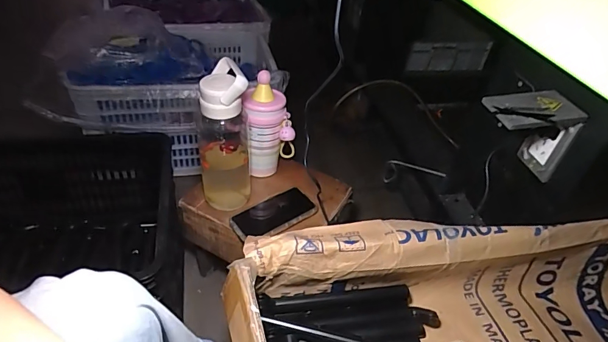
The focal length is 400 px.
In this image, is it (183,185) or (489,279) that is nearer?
(489,279)

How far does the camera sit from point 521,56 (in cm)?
137.5

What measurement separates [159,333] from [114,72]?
72.6 centimetres

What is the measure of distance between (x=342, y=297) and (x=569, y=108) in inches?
16.63

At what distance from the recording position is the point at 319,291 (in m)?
0.63

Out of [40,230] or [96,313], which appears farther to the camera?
[40,230]

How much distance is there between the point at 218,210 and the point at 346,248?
11.58 inches

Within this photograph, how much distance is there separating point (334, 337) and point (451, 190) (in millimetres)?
481

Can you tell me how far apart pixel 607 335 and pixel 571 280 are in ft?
0.33

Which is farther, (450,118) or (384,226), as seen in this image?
(450,118)

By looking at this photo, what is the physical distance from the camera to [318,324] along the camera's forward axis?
0.61 meters

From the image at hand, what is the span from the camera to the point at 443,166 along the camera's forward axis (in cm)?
94.0

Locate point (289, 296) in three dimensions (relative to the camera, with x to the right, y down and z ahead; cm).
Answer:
(-2.2, 19.1, 61.3)

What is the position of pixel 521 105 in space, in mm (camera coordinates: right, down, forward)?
(301, -91, 556)

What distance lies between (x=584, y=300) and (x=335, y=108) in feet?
2.80

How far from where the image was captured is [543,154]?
0.62 metres

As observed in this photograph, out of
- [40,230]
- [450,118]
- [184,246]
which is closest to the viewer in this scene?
[40,230]

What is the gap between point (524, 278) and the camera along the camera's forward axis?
2.293 feet

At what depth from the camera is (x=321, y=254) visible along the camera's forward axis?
577mm

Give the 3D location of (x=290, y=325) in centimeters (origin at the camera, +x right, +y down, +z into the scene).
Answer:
(-2.0, 22.3, 58.1)

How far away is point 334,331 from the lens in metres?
0.60

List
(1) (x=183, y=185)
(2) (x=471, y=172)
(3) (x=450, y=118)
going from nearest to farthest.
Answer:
1. (2) (x=471, y=172)
2. (1) (x=183, y=185)
3. (3) (x=450, y=118)

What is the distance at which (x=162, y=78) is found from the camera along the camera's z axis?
3.215 feet
